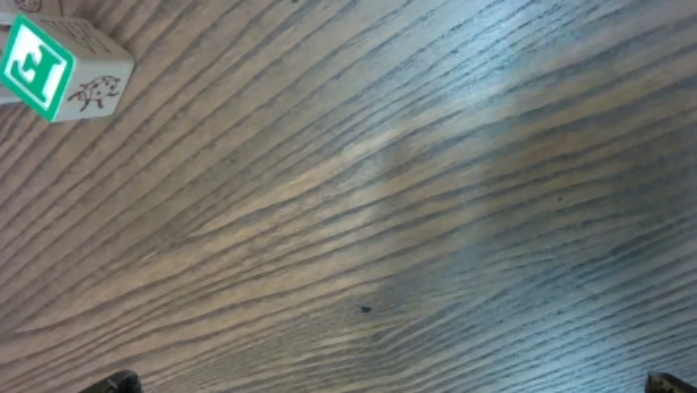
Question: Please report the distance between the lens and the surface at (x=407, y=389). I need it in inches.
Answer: 8.4 in.

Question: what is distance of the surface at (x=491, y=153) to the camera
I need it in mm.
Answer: 179 mm.

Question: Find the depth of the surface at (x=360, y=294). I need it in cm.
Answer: 21.1 cm.

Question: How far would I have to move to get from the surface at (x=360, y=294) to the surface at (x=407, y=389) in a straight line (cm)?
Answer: 4.6 cm.

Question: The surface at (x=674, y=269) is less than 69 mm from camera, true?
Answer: No.

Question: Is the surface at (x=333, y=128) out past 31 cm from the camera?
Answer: No.

